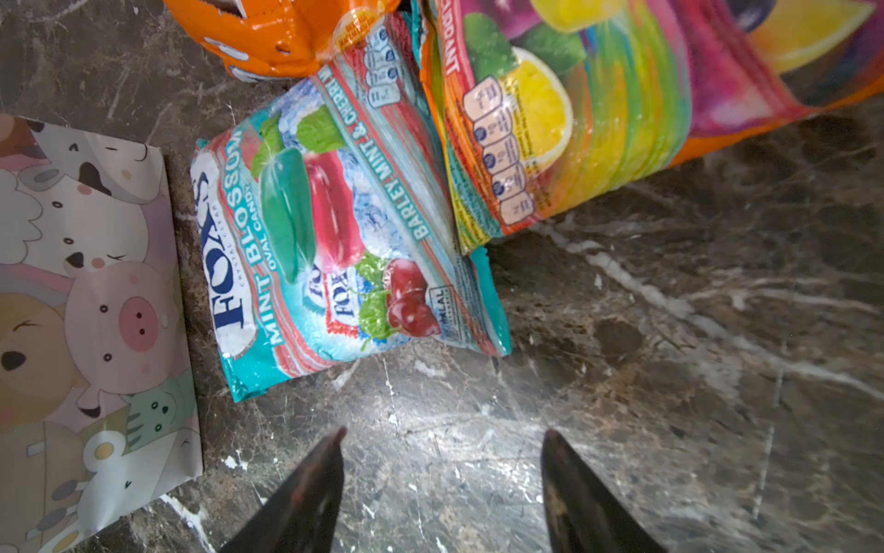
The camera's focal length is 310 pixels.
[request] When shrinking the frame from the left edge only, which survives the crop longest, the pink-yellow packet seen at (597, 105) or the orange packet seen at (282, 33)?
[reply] the pink-yellow packet
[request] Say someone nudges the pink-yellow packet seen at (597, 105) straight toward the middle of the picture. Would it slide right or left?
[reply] left
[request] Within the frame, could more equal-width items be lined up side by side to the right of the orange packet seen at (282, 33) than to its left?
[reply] yes
